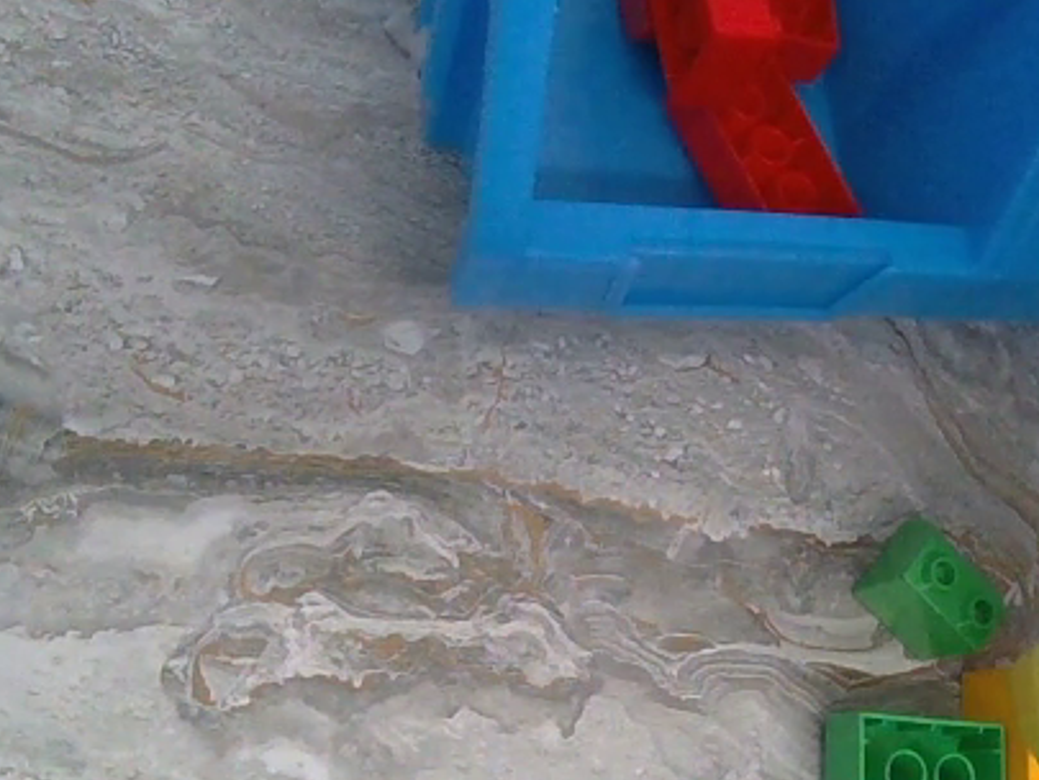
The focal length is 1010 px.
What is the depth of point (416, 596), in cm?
26.2
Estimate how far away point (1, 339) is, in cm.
24.1
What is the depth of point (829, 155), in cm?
30.4
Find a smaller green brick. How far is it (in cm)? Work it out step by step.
Position in the image: (940, 606)
Edges: (883, 553), (982, 647)
Apparent size = sqrt((982 - 883)**2 + (647 - 553)**2) = 137 px
Physical size ~ 3.9 cm
Distance = focal length * physical size / apparent size = 1010 * 3.9 / 137 = 28.8 cm
